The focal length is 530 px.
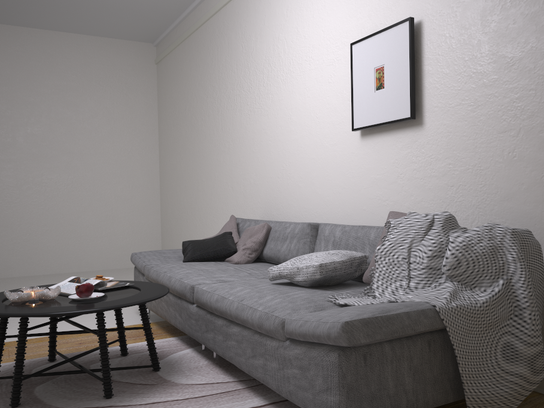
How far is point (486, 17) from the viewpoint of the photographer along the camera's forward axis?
8.48 feet

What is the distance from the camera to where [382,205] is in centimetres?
333

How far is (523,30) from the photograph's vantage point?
2.40 meters

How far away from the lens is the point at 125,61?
7602 millimetres

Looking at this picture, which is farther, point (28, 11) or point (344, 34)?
point (28, 11)

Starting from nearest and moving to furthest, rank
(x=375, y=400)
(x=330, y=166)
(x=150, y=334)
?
(x=375, y=400)
(x=150, y=334)
(x=330, y=166)

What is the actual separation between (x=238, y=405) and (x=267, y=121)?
9.54ft

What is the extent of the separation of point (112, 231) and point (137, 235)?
359mm

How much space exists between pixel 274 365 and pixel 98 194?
5.83 m

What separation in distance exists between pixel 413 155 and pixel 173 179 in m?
4.66

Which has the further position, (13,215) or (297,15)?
(13,215)

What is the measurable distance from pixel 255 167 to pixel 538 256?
3065 mm

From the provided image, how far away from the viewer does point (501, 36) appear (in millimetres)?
2505

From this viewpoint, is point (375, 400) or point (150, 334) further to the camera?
point (150, 334)

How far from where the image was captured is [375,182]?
338cm

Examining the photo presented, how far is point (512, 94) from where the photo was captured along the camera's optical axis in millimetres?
2458

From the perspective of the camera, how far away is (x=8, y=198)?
6916 millimetres

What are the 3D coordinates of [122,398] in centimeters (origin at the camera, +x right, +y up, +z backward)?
(-68, -89, -245)

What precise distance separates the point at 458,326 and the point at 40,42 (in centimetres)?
686

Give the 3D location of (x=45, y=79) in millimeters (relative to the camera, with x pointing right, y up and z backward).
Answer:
(-2966, 1629, -7129)

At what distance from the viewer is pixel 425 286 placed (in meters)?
2.22

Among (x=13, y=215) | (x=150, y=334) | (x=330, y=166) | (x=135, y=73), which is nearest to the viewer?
(x=150, y=334)

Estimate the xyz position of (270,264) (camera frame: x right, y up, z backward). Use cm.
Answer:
(-1, -44, -382)
